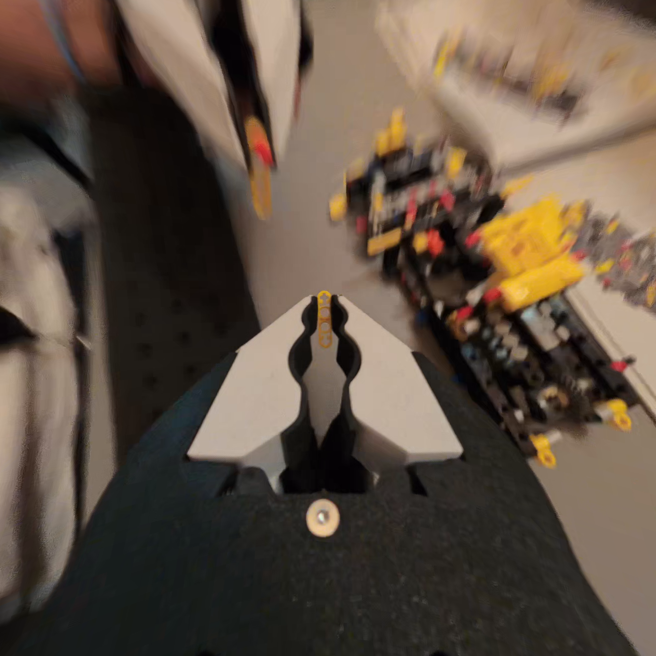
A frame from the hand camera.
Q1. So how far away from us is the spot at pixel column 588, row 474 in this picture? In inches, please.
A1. 6.5 inches

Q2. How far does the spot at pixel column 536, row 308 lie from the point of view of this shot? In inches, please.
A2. 6.4 inches

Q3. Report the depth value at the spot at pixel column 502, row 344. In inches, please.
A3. 6.9 inches

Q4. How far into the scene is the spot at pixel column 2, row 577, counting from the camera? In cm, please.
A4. 17.9 centimetres

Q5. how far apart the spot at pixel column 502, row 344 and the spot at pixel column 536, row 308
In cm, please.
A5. 2.8 centimetres

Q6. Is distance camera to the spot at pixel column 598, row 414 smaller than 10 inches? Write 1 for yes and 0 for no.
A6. 1

